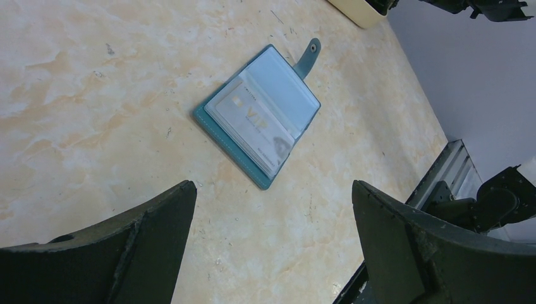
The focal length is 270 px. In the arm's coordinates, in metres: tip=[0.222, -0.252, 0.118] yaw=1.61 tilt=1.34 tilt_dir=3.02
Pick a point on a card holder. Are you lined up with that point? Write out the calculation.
Card holder: at (267, 79)
Where the gripper would land, going straight down: (200, 217)
Error right in the image ≈ 0.054 m
Error up in the image ≈ 0.159 m
Image right, in the arm's axes = (cos(yaw), sin(yaw)) = (cos(1.61), sin(1.61)) = (-0.039, 0.999)
Image up, in the arm's axes = (-sin(yaw), cos(yaw)) = (-0.999, -0.039)
Move = error right × image right + error up × image up = 0.054 × (-0.039, 0.999) + 0.159 × (-0.999, -0.039) = (-0.161, 0.048) m
Target = tip + move = (0.222, -0.252) + (-0.161, 0.048) = (0.061, -0.204) m
Distance to move = √((-0.161)² + 0.048²) = 0.168 m
Lined up (within 0.02 m)? 0.168 ≥ 0.02, so no
